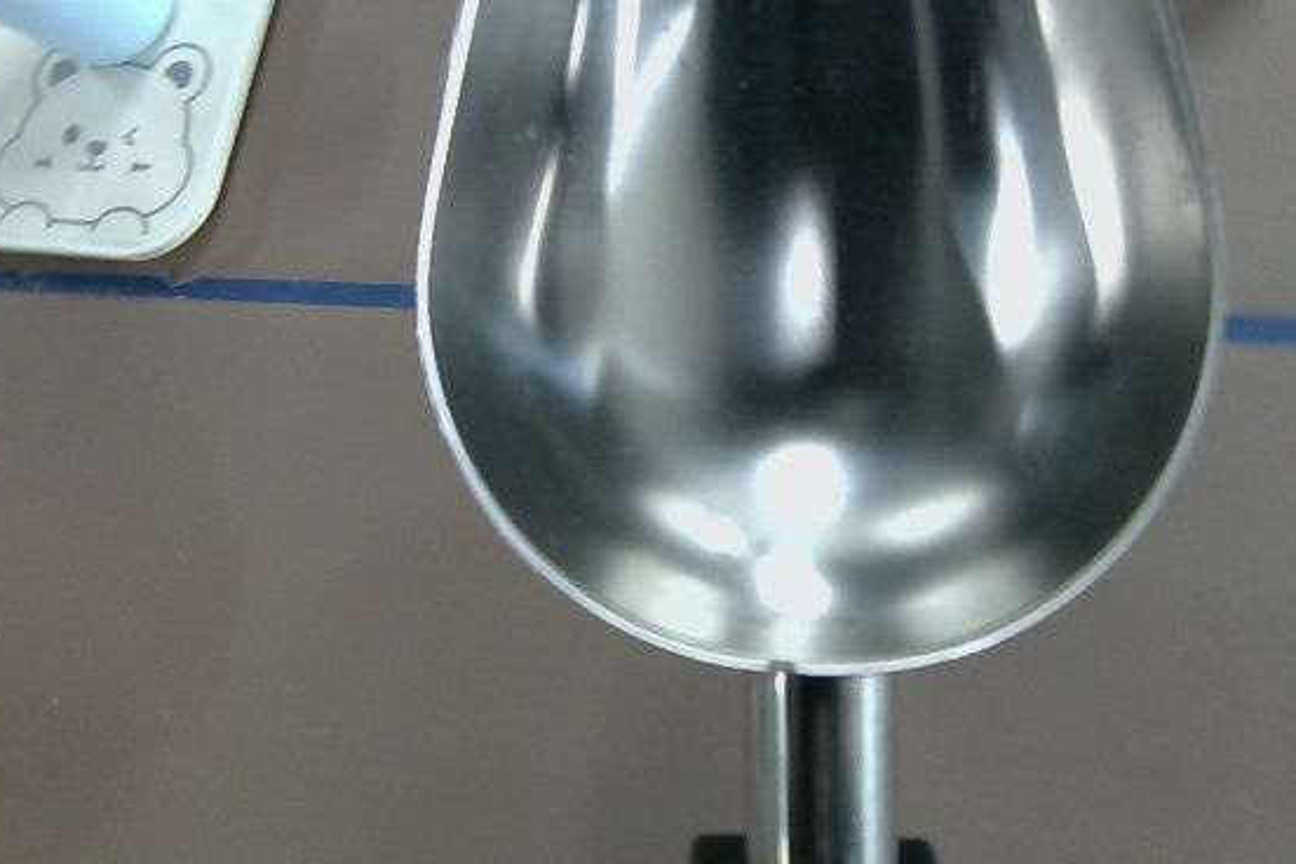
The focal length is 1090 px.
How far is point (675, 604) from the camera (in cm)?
14.3
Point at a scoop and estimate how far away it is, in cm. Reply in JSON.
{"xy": [820, 231], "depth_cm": 17.2}
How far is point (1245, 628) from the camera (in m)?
0.324
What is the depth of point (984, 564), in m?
0.152
